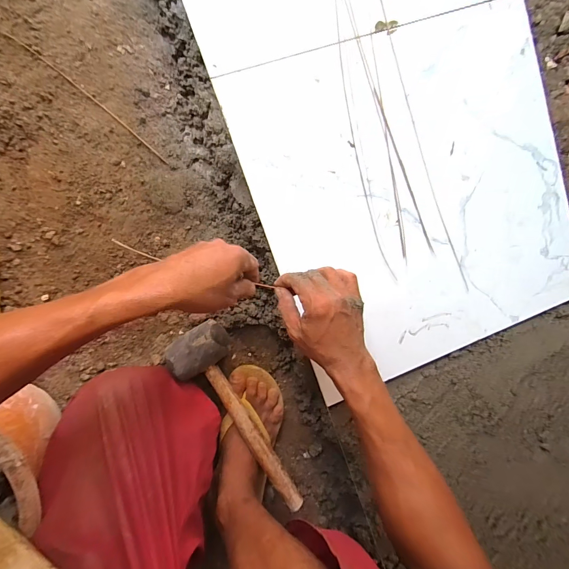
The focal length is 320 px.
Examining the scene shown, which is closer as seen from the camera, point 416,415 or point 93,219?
point 93,219

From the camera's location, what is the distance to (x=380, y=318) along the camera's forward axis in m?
0.498

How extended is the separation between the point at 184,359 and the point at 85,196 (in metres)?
0.278

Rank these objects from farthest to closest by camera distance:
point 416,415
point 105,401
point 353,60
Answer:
point 416,415 → point 353,60 → point 105,401

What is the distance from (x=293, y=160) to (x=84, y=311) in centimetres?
33.3

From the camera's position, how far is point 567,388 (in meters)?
0.578

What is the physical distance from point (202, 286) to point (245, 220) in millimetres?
209

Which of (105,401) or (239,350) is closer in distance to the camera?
(105,401)

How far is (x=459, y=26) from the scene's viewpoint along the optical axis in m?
0.452

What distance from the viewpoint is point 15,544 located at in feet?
0.991

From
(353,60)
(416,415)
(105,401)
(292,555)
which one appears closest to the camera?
(292,555)

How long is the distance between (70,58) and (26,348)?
0.425m

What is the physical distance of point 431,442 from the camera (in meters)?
0.543

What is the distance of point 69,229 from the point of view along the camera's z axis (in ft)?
1.505

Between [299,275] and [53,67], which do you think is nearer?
[299,275]

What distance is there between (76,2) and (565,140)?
0.835 m

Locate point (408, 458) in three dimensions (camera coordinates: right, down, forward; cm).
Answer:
(12.0, 16.7, 31.7)

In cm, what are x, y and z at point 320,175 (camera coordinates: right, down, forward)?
(5.3, -16.1, 45.8)

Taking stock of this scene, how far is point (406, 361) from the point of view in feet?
1.674

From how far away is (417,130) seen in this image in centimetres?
46.8

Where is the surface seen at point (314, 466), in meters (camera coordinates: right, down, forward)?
(0.054, 0.324, 0.588)

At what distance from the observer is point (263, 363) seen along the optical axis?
1.769 feet

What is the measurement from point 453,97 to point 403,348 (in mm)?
394
